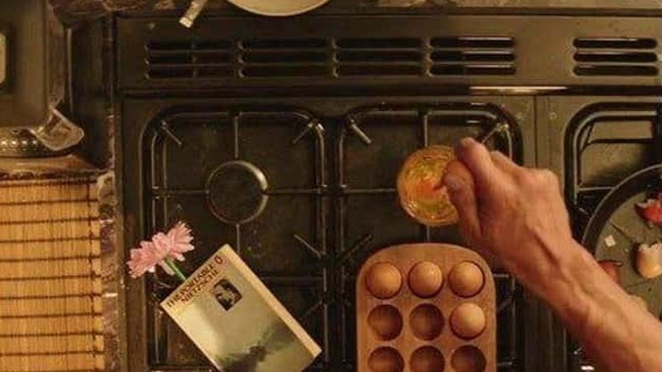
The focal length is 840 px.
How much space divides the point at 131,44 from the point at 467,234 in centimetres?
53

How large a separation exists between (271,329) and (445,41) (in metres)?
0.46

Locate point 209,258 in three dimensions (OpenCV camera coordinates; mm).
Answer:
(-170, 101, 1175)

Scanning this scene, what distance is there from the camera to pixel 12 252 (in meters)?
1.26

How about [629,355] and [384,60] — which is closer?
[629,355]

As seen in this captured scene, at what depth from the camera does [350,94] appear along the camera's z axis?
116 centimetres

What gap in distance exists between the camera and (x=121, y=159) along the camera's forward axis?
1165mm

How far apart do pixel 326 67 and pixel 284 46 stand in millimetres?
66

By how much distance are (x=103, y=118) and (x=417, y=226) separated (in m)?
0.46

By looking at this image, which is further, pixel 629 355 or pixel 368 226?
pixel 368 226

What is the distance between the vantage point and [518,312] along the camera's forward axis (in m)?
1.17

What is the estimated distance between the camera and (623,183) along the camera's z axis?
1136 mm

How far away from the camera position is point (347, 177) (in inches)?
46.3

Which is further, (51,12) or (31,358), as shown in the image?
(31,358)

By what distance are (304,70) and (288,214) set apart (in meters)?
0.20

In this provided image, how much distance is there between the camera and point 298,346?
3.79 feet

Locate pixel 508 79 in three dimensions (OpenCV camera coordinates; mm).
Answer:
(244, -146, 1157)

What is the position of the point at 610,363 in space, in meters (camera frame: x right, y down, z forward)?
(0.32, 0.20, 0.96)

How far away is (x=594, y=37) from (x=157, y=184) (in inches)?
25.2

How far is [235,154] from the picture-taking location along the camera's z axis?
1174 mm

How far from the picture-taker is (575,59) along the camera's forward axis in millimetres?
1166
